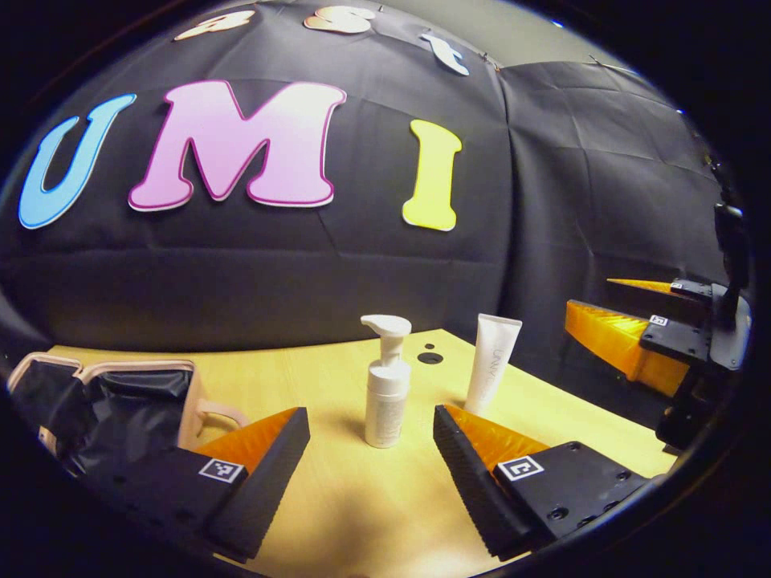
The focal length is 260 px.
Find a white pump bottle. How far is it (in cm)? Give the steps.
Position in the image: (389, 370)
Edge pixels: (368, 381), (409, 381)
Span in pixels = 409 − 368 = 41 px
Actual span ≈ 4.0 cm
Distance = focal length × actual span ÷ span in pixels = 260 × 4.0 ÷ 41 = 25.4 cm
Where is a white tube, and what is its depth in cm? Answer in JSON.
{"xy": [496, 327], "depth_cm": 30.1}
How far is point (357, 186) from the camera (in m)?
0.451
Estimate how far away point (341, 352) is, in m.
0.557
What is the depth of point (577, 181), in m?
0.549
